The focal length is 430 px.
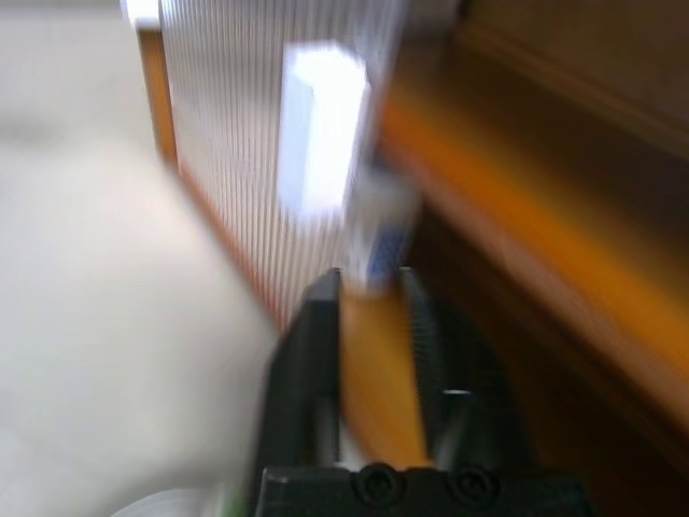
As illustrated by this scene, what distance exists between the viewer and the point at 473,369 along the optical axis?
79 mm

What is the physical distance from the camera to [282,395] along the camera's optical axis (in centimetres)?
7.5

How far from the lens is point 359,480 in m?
0.059

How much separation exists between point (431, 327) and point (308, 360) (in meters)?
0.027

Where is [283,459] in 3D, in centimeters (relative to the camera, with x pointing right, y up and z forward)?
(-0.8, -3.0, 6.4)

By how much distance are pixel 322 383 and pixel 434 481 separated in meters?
0.026

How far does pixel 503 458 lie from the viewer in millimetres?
65

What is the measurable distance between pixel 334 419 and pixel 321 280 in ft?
0.147

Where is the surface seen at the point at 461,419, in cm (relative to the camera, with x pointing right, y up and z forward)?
(2.0, -2.7, 7.1)

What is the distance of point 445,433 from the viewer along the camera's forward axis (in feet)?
0.233

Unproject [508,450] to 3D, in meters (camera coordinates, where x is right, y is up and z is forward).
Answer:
(0.026, -0.030, 0.066)

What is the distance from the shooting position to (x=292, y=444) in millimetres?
66

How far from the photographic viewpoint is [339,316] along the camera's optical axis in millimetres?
95

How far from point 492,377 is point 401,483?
1.14 inches

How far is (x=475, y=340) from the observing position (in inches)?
3.40

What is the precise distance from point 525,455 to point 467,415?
1.0 cm

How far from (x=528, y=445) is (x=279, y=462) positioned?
1.56 inches

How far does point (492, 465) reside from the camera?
0.208 ft
